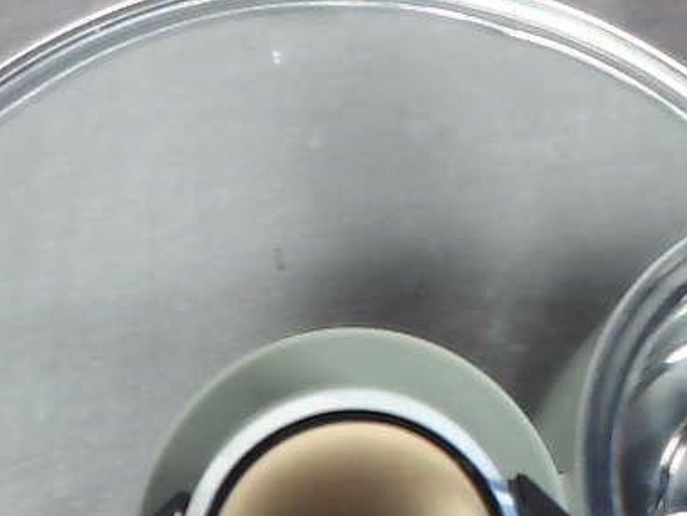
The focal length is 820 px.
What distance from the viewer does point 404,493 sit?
4.08 inches

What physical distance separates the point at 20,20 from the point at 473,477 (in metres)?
0.571

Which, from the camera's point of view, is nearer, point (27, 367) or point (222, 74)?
point (27, 367)

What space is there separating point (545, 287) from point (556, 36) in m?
0.299

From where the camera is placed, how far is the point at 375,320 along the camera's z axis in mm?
463

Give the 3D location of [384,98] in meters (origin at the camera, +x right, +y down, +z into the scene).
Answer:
(0.027, -0.102, 0.533)

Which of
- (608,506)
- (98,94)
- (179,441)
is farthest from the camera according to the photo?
(98,94)

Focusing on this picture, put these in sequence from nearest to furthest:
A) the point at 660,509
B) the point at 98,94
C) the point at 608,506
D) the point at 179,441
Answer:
the point at 179,441 < the point at 608,506 < the point at 660,509 < the point at 98,94

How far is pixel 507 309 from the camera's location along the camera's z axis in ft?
1.507

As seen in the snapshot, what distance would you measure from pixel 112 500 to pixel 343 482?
358 mm

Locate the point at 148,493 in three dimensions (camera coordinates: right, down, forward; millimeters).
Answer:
(-31, 37, 128)

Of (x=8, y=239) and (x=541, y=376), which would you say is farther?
(x=8, y=239)

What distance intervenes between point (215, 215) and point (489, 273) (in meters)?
0.169

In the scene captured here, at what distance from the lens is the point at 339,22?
565 mm

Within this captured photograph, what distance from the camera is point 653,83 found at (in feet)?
0.585

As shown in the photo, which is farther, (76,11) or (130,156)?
(76,11)

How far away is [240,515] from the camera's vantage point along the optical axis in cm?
10.3

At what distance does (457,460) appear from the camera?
0.348 feet

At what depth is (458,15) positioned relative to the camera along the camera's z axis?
0.185 meters

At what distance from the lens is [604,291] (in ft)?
1.508

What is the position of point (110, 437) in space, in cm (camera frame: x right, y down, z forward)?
(-12.6, 9.7, 44.3)

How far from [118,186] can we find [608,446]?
346mm

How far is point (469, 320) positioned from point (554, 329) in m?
0.047
